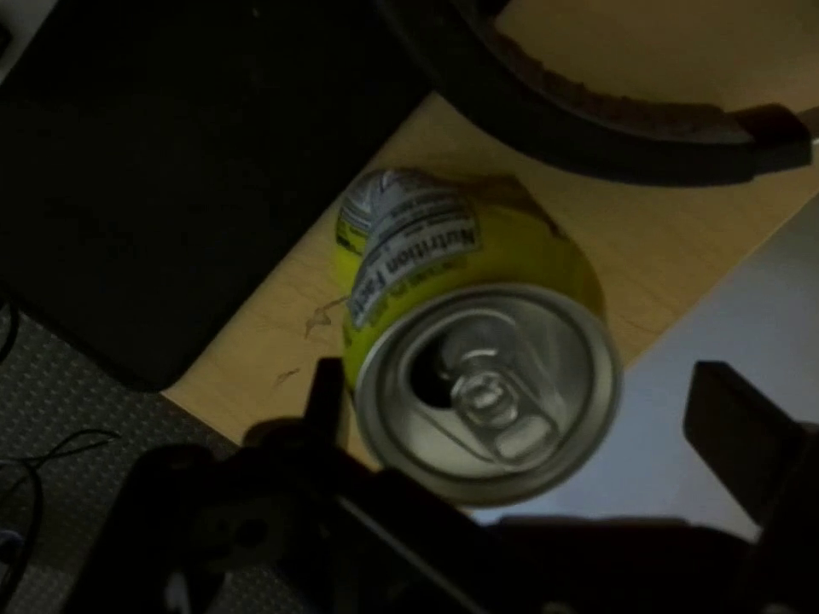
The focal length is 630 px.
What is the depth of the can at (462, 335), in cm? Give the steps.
Physical span ≈ 5.7 cm
Edge pixels: (343, 345), (605, 325)
Span in the image = sqrt((605 - 343)^2 + (345 - 325)^2) = 263 px
Depth = focal length * physical span / span in the image = 630 * 5.7 / 263 = 13.7 cm
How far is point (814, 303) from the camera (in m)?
0.656
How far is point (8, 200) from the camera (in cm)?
23.3
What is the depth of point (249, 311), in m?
0.253
